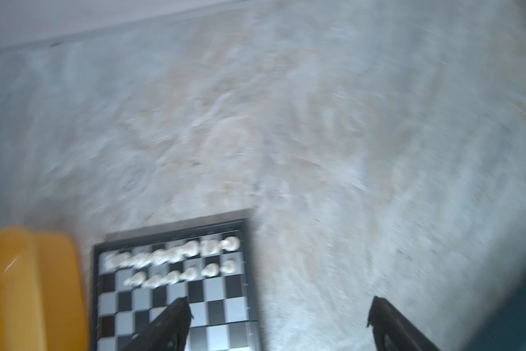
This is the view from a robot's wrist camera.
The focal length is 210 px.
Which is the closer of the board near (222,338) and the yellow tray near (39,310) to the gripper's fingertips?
board

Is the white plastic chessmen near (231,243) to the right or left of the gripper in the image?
left

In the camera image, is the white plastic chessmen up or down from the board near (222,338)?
up

